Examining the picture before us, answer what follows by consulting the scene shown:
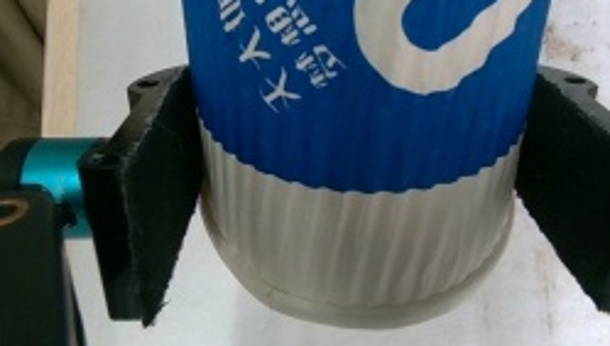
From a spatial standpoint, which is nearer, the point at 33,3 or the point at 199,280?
the point at 199,280

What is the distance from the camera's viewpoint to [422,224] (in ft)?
0.239

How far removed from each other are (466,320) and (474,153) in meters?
0.135

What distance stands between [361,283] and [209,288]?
0.116 m

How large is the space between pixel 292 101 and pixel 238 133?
0.035ft

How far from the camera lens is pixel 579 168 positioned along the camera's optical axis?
2.95 inches

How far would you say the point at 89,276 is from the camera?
18.2cm

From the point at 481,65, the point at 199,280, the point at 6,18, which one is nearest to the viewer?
the point at 481,65

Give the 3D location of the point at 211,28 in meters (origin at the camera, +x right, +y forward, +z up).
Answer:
(-0.012, 0.068, 0.019)

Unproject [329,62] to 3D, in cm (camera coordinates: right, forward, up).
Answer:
(0.3, 6.2, 1.3)

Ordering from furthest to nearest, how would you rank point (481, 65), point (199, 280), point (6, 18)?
1. point (6, 18)
2. point (199, 280)
3. point (481, 65)

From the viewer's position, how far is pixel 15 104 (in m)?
0.263

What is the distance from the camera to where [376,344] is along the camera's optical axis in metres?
0.186

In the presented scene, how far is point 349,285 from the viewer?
78 mm

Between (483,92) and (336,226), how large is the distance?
0.026m

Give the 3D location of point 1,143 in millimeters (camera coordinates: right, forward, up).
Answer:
(-147, 258, 14)

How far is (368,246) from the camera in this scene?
7.4cm

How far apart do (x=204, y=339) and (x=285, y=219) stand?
4.81 inches

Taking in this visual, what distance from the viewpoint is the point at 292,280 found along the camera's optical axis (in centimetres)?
8.1

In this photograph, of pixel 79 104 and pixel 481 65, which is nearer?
pixel 481 65

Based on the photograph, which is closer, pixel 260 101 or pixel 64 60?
pixel 260 101

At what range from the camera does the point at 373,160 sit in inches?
2.65
